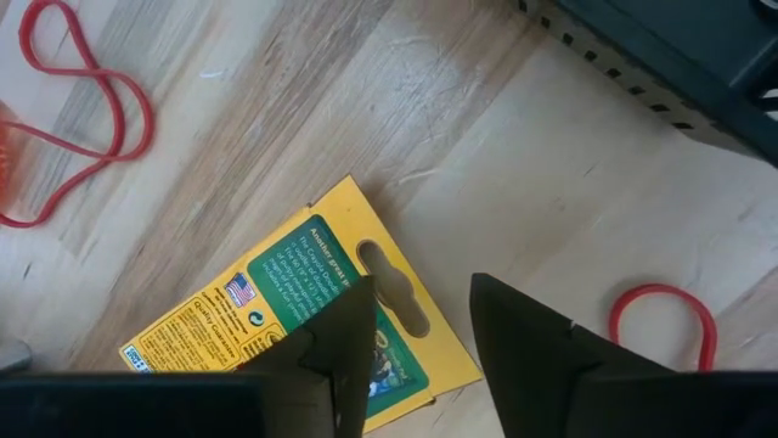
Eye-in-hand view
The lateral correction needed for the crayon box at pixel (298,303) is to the left.
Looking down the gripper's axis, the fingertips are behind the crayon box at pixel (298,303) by 14 millimetres.
